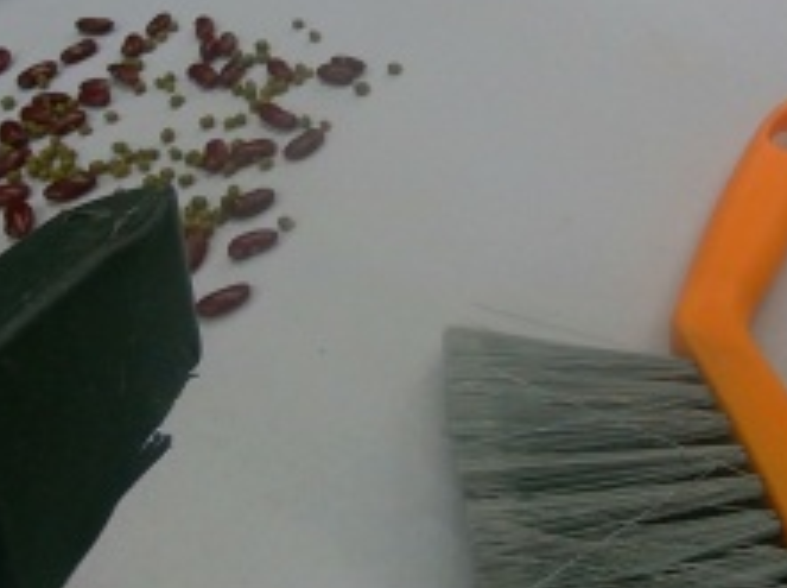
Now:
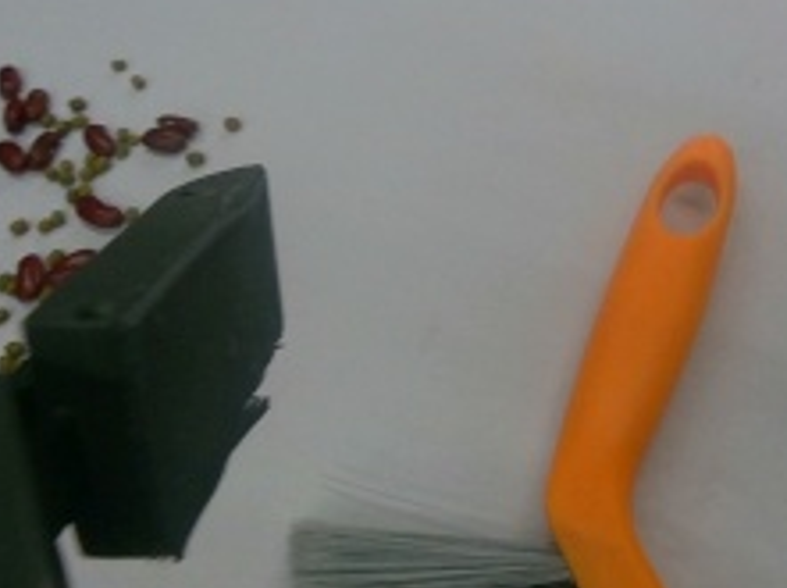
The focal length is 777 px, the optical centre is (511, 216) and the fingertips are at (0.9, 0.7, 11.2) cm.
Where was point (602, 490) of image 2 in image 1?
[726, 312]
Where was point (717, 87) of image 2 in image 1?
out of view
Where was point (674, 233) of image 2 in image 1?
[784, 152]
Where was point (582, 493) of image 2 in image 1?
[707, 311]
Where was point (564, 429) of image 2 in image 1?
[689, 277]
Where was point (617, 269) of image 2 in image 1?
[734, 173]
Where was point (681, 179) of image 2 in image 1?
out of view
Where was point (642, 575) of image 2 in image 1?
[763, 372]
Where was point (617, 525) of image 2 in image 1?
[741, 337]
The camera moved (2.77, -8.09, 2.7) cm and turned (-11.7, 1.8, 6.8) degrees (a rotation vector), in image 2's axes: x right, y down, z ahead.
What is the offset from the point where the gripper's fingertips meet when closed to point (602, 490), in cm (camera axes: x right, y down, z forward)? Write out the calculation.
In image 1: (726, 312)
Lens distortion: small
Corrected for the turn = (726, 312) rotated by (11.7, -1.8, -6.8) degrees = (700, 128)
Disparity in y = 128 − 490 = -362 px
Pixels from centre = 128 − 216 = -88 px
Depth = (focal length × move down − pixels from centre × move ahead) / disparity = (777 × (-8.09) − (-88) × 2.7) / (-362) = (-6285.93 − (-237.6)) / (-362) = -6048.33 / (-362) = 16.7 cm
Right of the camera = (x − centre x) × depth / focal length = (602 − 511) × 16.7 / 777 = 2.0 cm
Down from the camera = (y − centre y) × depth / focal length = (490 − 216) × 16.7 / 777 = 5.9 cm
Offset = (right, down, depth) − fingertips = (2.0, 5.9, 16.7) − (0.9, 0.7, 11.2) = (1.1, 5.2, 5.5) cm
Between the fingers? no
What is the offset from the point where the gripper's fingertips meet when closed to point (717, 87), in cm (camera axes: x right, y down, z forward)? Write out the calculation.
In image 1: out of view, so can't triangulate
Estimated depth ≈ 24.7 cm
Right of the camera = (x − centre x) × depth / focal length = (717 − 511) × 24.7 / 777 = 6.5 cm
Down from the camera = (y − centre y) × depth / focal length = (87 − 216) × 24.7 / 777 = -4.1 cm
Offset = (right, down, depth) − fingertips = (6.5, -4.1, 24.7) − (0.9, 0.7, 11.2) = (5.6, -4.8, 13.5) cm
Between the fingers? no
